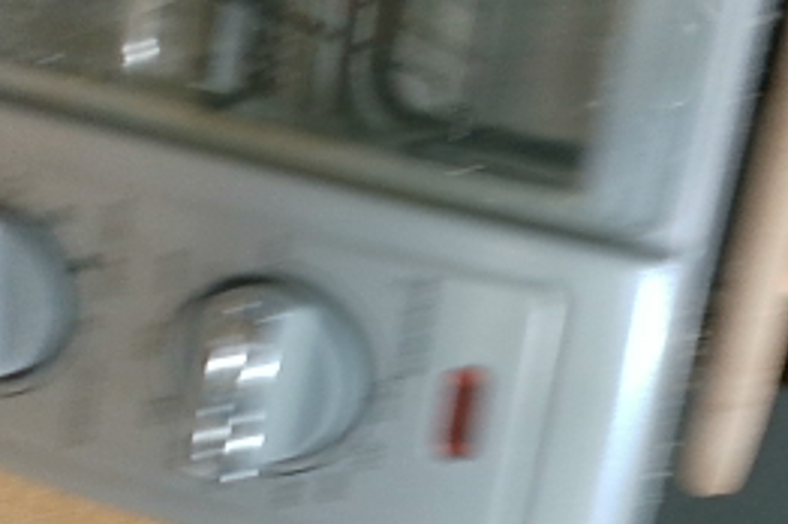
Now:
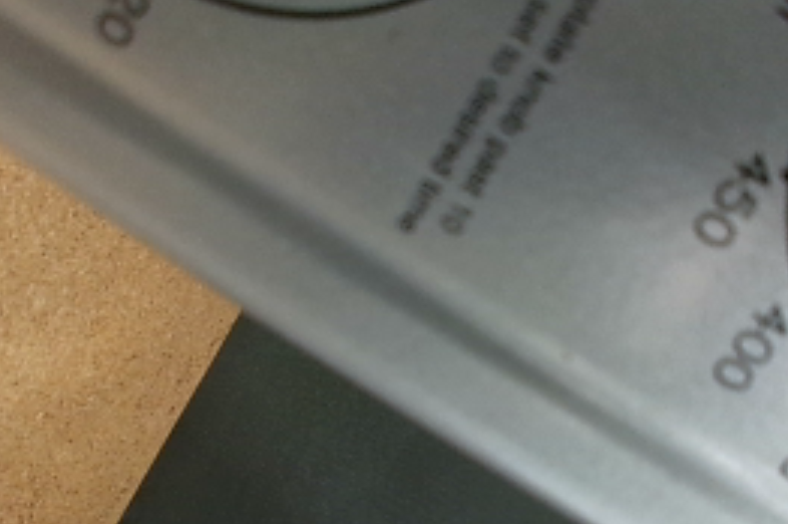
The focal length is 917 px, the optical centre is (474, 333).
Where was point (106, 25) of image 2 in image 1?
out of view
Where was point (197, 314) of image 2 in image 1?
hidden
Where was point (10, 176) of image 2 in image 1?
hidden
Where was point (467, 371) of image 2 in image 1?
[108, 483]
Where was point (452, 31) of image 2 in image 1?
[66, 383]
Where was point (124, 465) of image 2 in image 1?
out of view
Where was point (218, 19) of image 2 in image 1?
[2, 399]
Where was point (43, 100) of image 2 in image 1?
out of view
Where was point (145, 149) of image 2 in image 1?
out of view
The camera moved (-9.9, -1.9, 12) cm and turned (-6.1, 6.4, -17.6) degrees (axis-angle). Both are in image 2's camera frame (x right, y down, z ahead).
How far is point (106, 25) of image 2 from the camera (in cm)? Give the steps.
Same point in image 1: out of view, so can't triangulate
Depth by eye ≈ 6.2 cm
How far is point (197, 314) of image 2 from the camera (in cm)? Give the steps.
Same point in image 1: hidden, so can't triangulate
Depth by eye ≈ 41.4 cm
